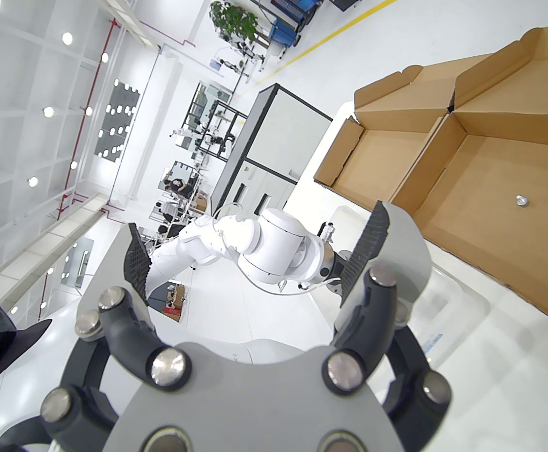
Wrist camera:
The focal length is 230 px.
Along the viewing direction, how far away is the point at (x=36, y=340)? A rough figure will do.

35 centimeters

Need the closer of the point at (x=255, y=9) and the point at (x=124, y=161) to the camera.

The point at (x=255, y=9)

I need to know: is the point at (x=66, y=294) nearer the camera than the point at (x=406, y=101) is? Answer yes or no.

No

What's the depth of the point at (x=145, y=70) in this frame? A rough figure will do.

487 centimeters

Distance of the point at (x=187, y=102) from the lens? A rough figure will do.

524 centimeters

